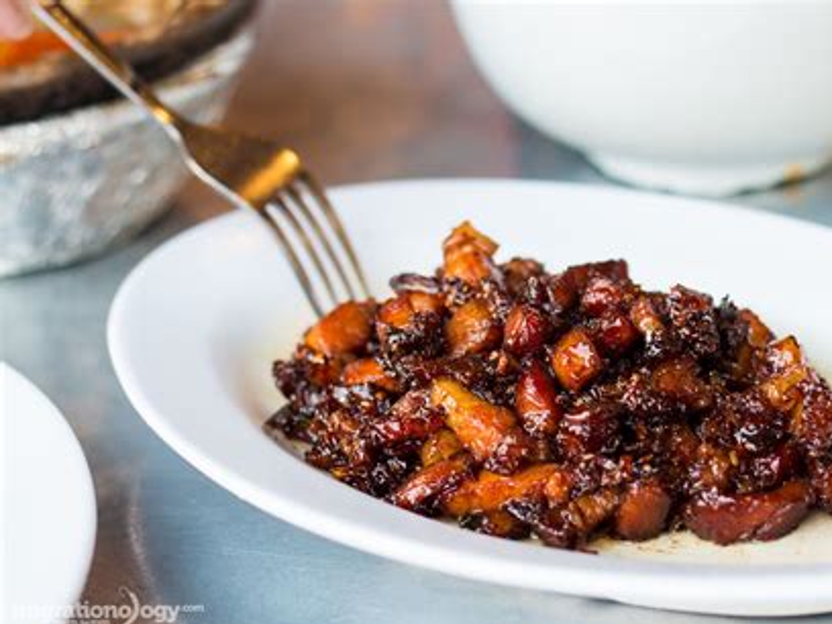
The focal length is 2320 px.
is the fork tine at (333,223) behind the braised pork dish at (580,406) depth-wise
Answer:
Yes
Compare the depth of the spot at pixel (808,492) and the spot at pixel (121,204); which is closer to the camera?
Answer:
The spot at pixel (808,492) is closest.
I need the actual distance from the braised pork dish at (580,406) to the spot at pixel (45,139), not the on-screen one.
Answer:
Approximately 21.3 centimeters.
Camera-to-spot at pixel (669,174) range?
Answer:
The spot at pixel (669,174) sits about 79.3 centimeters away.
camera to the spot at pixel (45,139) distance pls
Answer:
Estimated at 70.2 centimeters.
